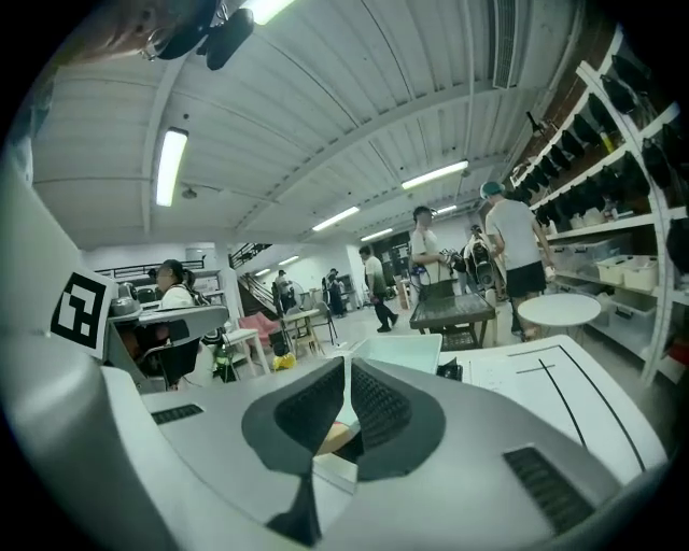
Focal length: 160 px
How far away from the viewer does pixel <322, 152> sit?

about 2.05 m

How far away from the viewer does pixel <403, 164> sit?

about 2.73 m

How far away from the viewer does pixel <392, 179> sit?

about 3.26 m

